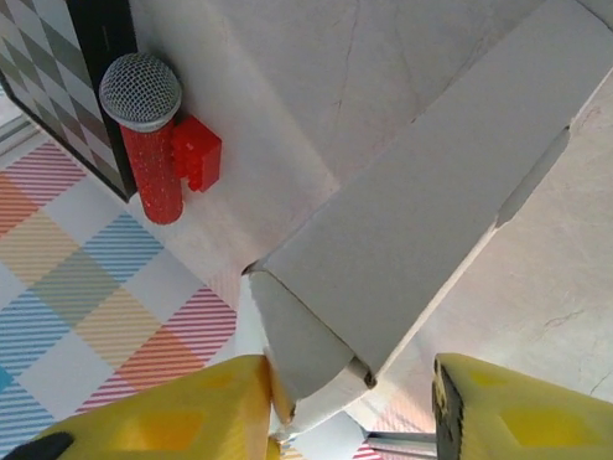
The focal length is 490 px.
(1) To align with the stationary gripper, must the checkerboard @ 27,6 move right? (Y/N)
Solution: Y
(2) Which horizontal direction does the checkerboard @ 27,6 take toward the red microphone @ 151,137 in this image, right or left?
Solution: right
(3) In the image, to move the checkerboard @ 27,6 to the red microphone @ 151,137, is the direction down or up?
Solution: down
